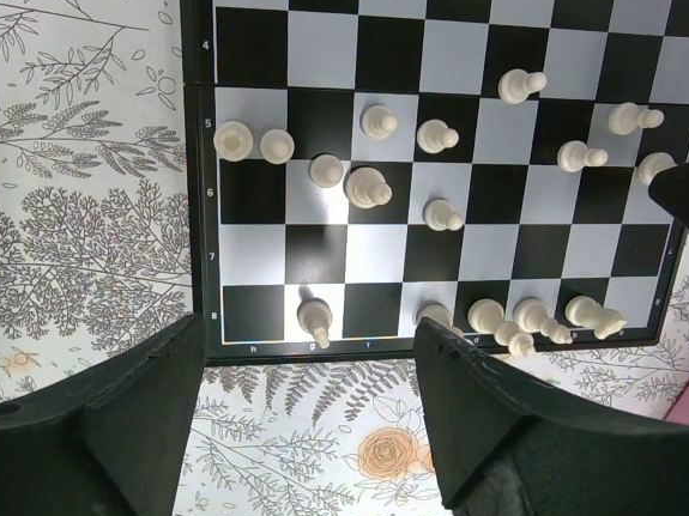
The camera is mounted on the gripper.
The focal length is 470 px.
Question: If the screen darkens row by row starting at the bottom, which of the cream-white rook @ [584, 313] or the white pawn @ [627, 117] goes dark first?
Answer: the cream-white rook

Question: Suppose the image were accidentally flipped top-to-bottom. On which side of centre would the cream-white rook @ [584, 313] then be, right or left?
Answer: right

